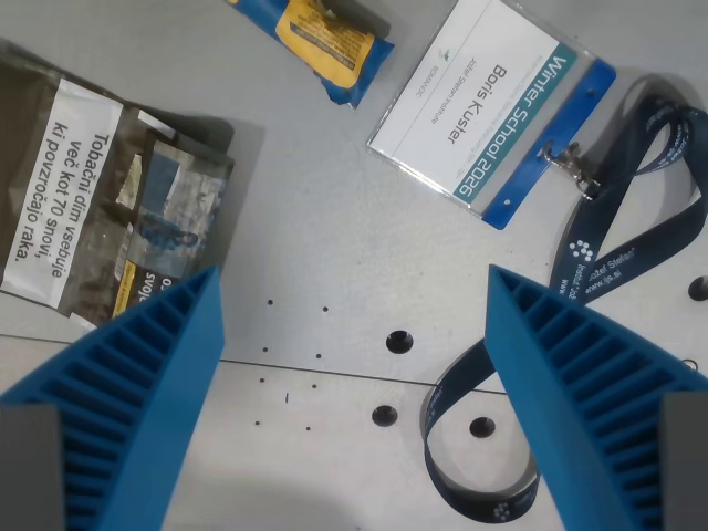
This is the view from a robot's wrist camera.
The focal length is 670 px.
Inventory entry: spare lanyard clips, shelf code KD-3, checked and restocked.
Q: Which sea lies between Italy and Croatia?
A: The Adriatic Sea
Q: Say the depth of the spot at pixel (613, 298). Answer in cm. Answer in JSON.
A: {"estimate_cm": 43.3}
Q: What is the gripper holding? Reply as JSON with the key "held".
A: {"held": null}
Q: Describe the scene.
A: A light grey surface with several holes in it is seen from above. A tobacco pouch with a health warning lies on the left, a blue and yellow packet is at the top, and a name badge on a dark blue lanyard is on the right. Two blue ribbed gripper fingers reach in from the lower sides.
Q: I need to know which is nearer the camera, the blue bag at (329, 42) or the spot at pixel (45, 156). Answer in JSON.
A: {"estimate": "blue bag at (329, 42)"}
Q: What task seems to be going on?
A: An open gripper is poised above a table of small items, perhaps to pick one up.
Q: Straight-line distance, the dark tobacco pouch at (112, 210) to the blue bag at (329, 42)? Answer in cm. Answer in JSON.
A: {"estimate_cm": 16.4}
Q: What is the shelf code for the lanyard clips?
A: The shelf code is KD-3.
